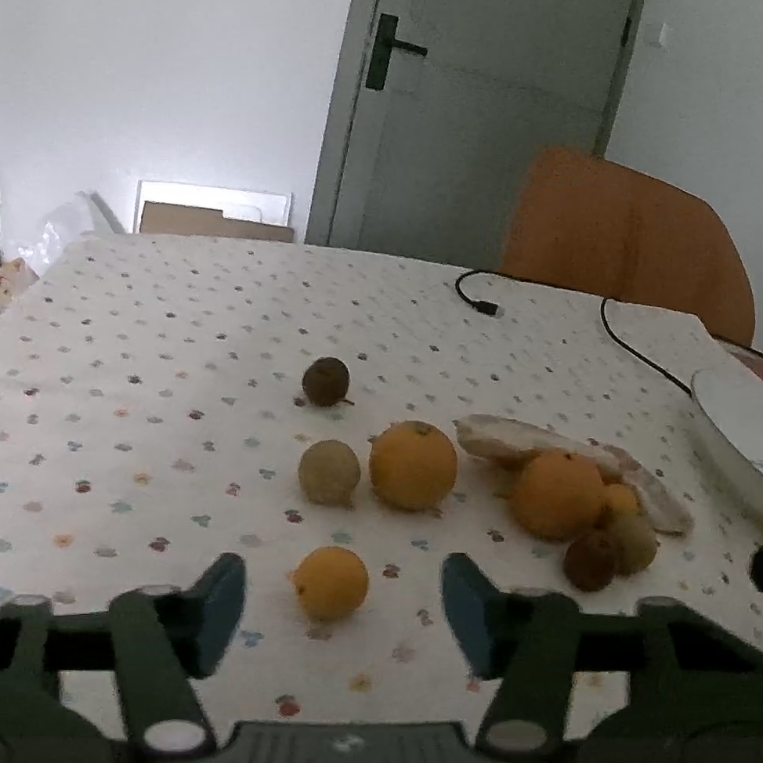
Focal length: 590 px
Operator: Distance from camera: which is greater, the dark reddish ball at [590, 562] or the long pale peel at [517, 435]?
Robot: the long pale peel
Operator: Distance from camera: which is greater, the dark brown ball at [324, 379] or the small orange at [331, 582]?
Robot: the dark brown ball
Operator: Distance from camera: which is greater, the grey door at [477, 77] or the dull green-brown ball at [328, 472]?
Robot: the grey door
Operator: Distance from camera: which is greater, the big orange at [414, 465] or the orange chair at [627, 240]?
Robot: the orange chair
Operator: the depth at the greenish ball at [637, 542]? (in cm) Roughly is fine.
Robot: 23 cm
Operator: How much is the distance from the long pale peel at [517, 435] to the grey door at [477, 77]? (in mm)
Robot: 1577 mm
